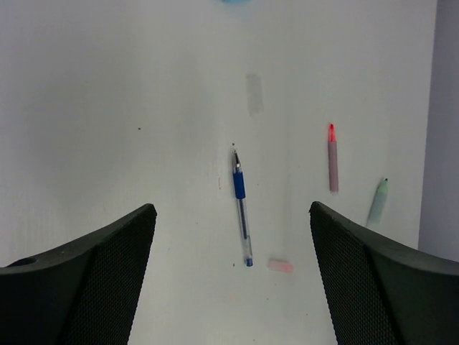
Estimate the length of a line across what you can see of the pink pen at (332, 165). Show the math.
Physical size ≈ 10.1 cm
Endpoints: (331, 123), (334, 192)
Size in the image = √((334 − 331)² + (192 − 123)²) = 69 px
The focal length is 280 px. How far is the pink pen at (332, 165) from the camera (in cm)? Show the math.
Distance from the camera = focal length × physical size ÷ size in the image = 280 × 10.1 ÷ 69 = 41.0 cm
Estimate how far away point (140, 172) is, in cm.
24.7
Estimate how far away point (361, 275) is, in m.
0.088
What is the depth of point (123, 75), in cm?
23.1
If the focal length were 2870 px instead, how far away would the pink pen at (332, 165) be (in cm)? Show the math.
Distance from the camera = focal length × physical size ÷ size in the image = 2870 × 10.1 ÷ 69 = 420.1 cm
